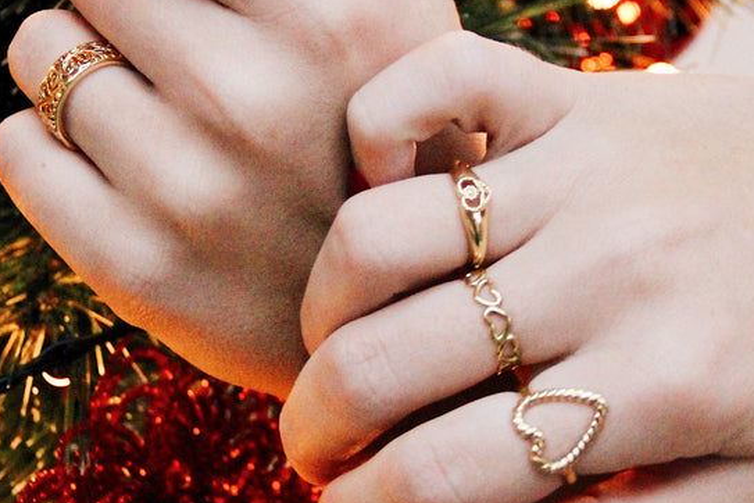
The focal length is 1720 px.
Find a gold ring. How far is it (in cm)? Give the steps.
Location: (495, 320)
Endpoints: (474, 267), (518, 374)
Apparent size = √((518 - 474)² + (374 - 267)²) = 116 px
True size ≈ 2.3 cm
Distance from the camera = focal length · true size / apparent size = 1720 · 2.3 / 116 = 34.1 cm
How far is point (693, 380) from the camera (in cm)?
33.4
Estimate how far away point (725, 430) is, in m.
0.342
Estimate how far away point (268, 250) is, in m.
0.359
